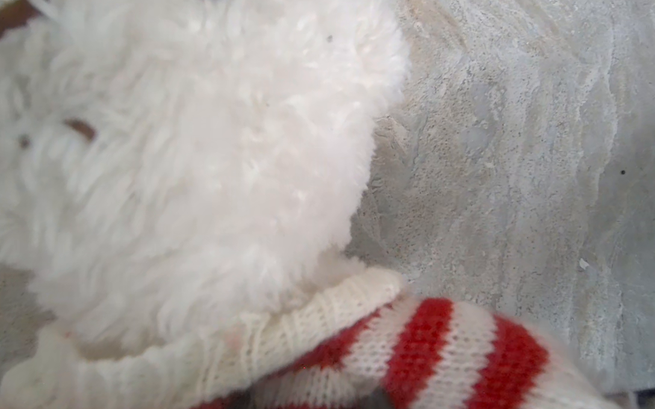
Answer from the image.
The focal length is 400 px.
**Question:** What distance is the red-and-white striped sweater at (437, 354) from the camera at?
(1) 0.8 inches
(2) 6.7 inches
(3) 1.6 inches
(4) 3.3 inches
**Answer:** 4

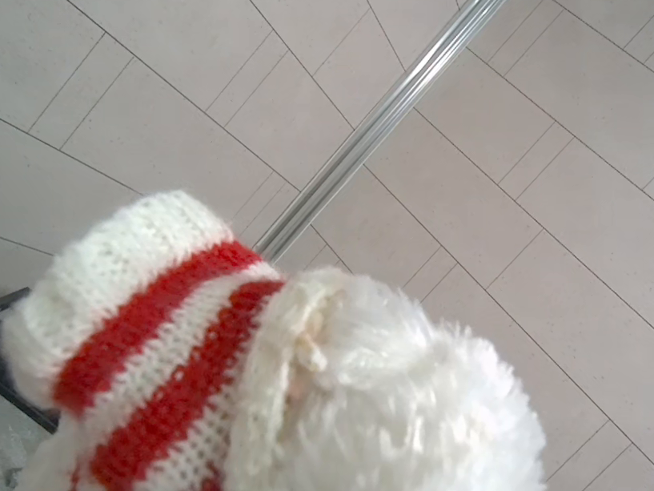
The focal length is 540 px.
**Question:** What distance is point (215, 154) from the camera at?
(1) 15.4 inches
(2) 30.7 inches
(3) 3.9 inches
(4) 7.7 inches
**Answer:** 2

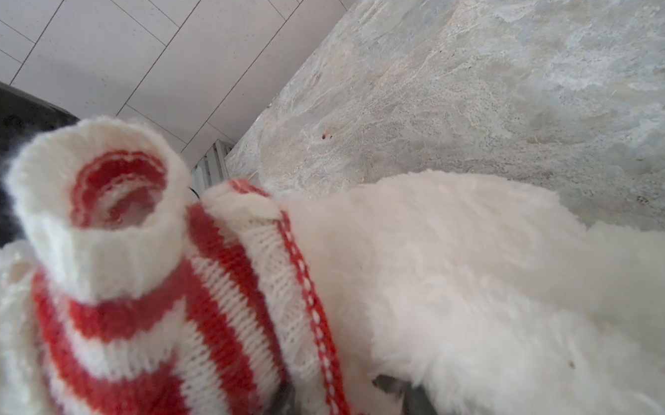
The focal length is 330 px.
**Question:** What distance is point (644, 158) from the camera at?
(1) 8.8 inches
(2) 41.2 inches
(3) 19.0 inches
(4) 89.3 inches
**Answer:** 1

